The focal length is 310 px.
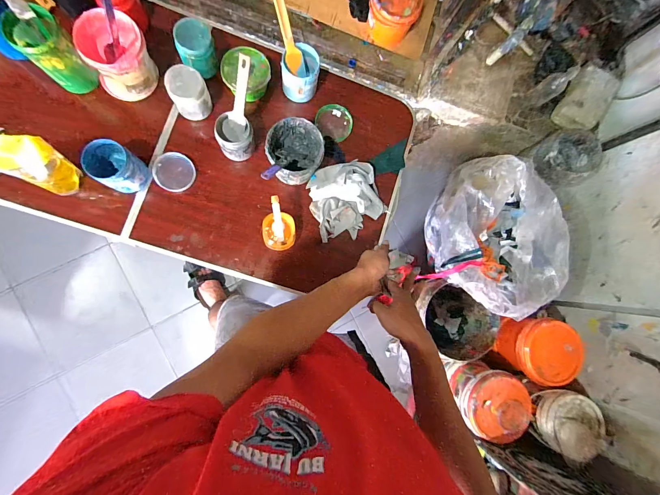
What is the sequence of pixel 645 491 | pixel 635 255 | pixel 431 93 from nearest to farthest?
pixel 645 491 < pixel 635 255 < pixel 431 93

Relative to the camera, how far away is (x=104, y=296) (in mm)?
1336

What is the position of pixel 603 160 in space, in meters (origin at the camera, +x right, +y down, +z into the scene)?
(1.210, -0.384, 1.384)

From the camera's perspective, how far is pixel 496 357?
3.887 feet

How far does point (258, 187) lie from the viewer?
79.8 centimetres

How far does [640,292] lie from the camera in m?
1.101

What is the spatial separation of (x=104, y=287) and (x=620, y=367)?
194.8 cm

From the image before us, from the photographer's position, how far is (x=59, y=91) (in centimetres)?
80.2

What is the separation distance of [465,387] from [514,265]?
47.3 cm

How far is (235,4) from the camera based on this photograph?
1420 millimetres

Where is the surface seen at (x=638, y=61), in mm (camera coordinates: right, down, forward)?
(1396, -842, 1413)

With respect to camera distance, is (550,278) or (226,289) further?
(226,289)

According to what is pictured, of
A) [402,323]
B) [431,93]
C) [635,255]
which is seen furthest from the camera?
[431,93]

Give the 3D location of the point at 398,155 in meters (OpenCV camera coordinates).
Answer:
(0.187, -0.250, 0.848)

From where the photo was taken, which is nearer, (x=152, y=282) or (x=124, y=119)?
(x=124, y=119)

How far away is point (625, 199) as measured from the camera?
4.141 feet

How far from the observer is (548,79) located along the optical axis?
1.472 m

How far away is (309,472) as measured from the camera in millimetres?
216

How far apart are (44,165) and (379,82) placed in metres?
1.308

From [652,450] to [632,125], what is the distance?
4.152ft

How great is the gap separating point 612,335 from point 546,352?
0.222 metres

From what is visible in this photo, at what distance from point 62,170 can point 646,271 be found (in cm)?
177.0

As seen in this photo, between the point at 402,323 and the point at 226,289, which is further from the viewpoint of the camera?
the point at 226,289
